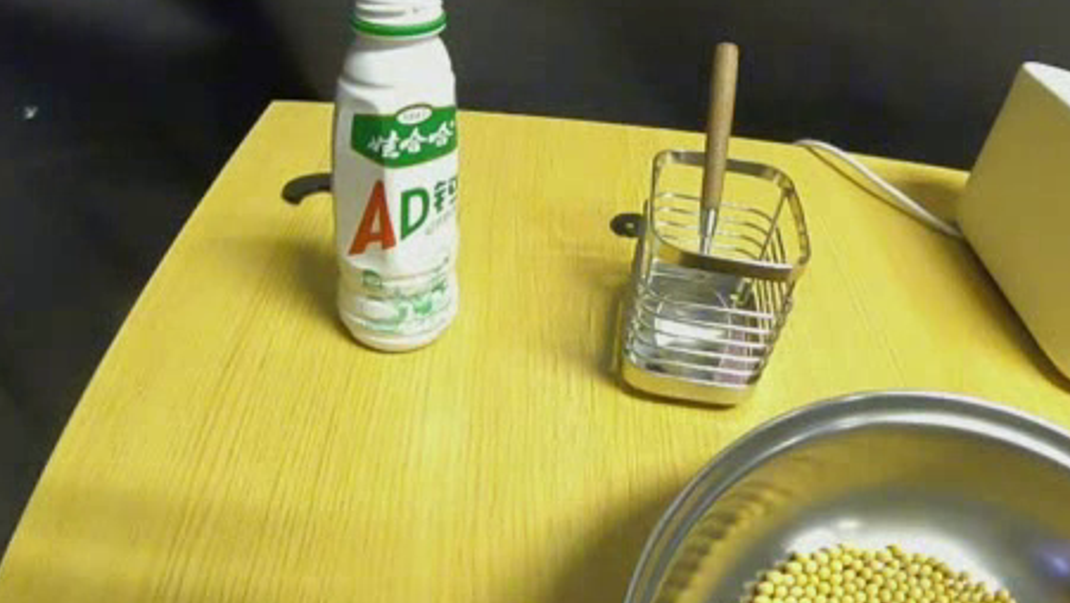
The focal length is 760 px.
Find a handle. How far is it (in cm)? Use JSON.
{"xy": [720, 105], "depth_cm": 38.3}
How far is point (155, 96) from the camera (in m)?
0.60
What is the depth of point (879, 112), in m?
0.73
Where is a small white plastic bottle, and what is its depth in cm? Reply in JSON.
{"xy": [392, 86], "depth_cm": 29.7}
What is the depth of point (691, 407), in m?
0.38
